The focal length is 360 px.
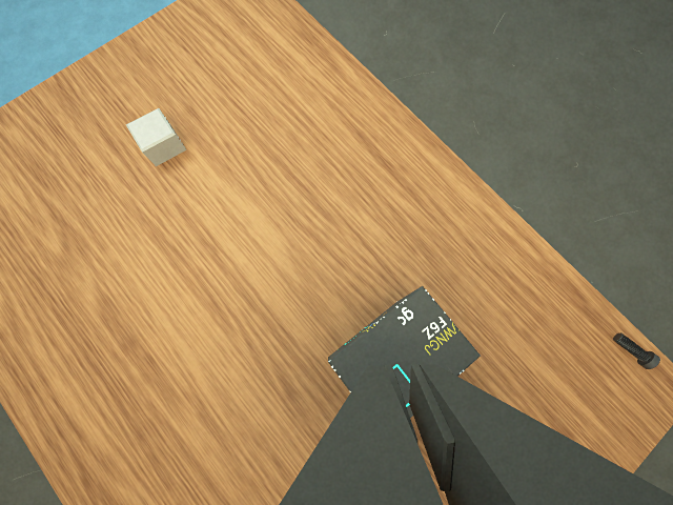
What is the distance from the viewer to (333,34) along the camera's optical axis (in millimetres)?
329

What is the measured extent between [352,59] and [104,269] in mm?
267

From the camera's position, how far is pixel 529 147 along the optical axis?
0.997 ft

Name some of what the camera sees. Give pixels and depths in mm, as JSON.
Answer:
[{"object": "box", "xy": [405, 343], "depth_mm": 184}, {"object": "block", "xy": [156, 137], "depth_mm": 267}, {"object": "bolt", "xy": [637, 351], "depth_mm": 252}]

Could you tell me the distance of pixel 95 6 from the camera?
1285 mm

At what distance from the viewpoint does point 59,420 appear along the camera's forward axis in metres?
0.241

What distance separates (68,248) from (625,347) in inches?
16.25

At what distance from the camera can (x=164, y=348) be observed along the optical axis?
0.833 ft

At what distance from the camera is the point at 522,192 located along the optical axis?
29.4 cm

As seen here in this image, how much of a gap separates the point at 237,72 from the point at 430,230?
0.215 m

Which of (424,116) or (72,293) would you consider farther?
(424,116)

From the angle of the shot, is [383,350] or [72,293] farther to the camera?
[72,293]

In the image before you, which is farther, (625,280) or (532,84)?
(532,84)

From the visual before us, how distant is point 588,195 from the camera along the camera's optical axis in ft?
0.965

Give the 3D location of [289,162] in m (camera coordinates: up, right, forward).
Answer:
(0.073, -0.038, 0.292)

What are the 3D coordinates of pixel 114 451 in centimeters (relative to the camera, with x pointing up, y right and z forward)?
(-13.2, -14.7, 23.7)

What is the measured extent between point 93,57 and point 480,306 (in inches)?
15.14

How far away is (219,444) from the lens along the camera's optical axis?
240 mm
